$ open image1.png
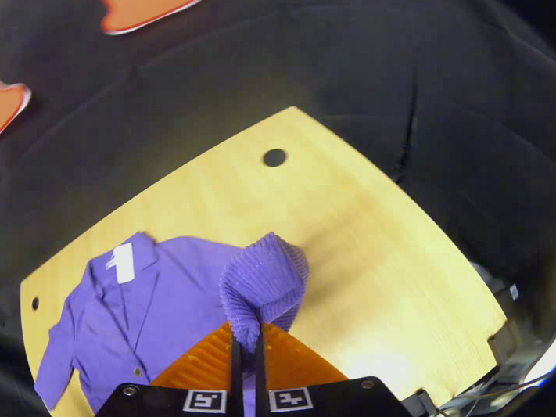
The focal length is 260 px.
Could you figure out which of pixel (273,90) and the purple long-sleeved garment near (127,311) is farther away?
pixel (273,90)
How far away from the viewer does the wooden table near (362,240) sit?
approx. 38.7 cm
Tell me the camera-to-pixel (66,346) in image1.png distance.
approx. 33.9 cm
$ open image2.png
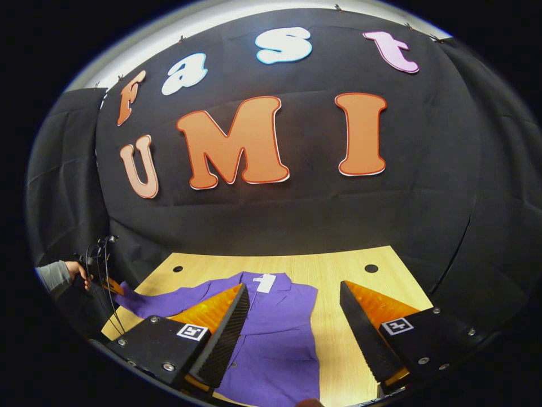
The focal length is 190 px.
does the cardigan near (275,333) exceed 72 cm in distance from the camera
no
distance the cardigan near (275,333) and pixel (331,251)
approx. 46.4 cm
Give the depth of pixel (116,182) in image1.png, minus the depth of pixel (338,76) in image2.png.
10.6 cm
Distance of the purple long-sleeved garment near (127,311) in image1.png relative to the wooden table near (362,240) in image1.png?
approx. 45.2 cm
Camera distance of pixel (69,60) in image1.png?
approx. 20.8 cm
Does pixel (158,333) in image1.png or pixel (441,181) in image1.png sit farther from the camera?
pixel (441,181) in image1.png
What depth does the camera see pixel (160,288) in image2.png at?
approx. 58.3 cm
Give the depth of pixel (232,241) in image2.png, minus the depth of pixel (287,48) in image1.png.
32.8 cm
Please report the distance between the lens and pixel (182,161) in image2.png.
approx. 59.2 cm
